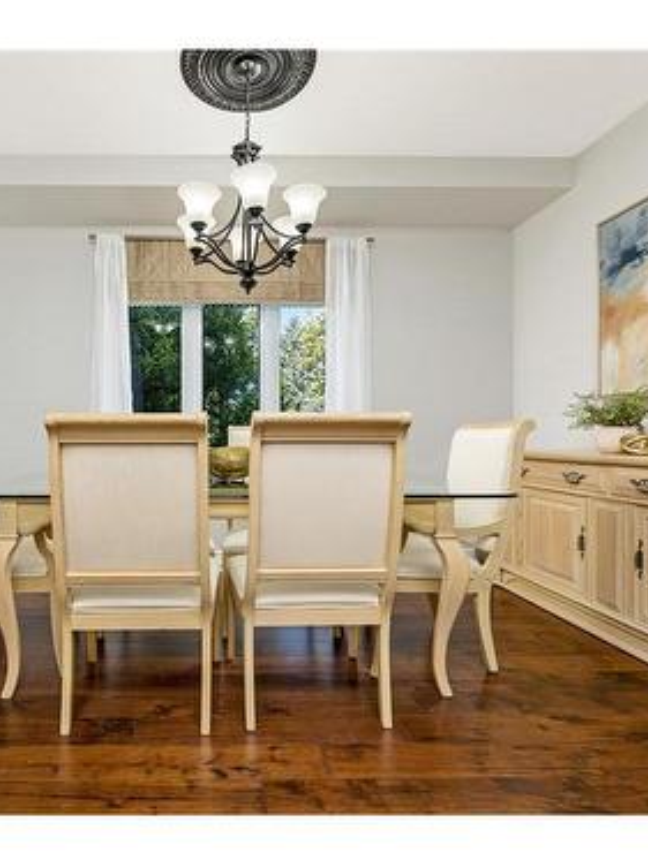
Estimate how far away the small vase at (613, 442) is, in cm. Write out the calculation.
Edges: (593, 431), (636, 432)
Real span ≈ 19.4 cm
Span in pixels = √((636 - 593)² + (432 - 431)²) = 43 px
Focal length ≈ 620 px
Distance = focal length × real span / span in pixels = 620 × 19.4 / 43 = 279.7 cm
